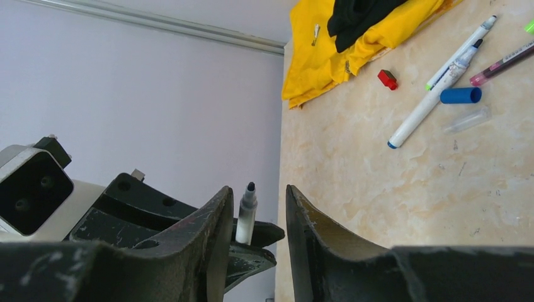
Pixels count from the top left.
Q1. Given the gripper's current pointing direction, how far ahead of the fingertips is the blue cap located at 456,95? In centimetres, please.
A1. The along-axis distance from the fingertips to the blue cap located at 456,95 works out to 12.5 centimetres.

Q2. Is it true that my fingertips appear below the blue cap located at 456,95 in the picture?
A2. Yes.

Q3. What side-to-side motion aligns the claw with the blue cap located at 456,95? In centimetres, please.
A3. Relative to the jaws, the side-to-side position of the blue cap located at 456,95 is 18.4 centimetres to the right.

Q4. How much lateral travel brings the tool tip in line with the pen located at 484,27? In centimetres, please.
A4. The lateral offset of the pen located at 484,27 from the gripper fingertips is 20.1 centimetres to the right.

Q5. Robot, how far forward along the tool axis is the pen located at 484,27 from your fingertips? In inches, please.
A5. Moving straight along its axis, the tool tip reaches the level of the pen located at 484,27 after 6.4 inches.

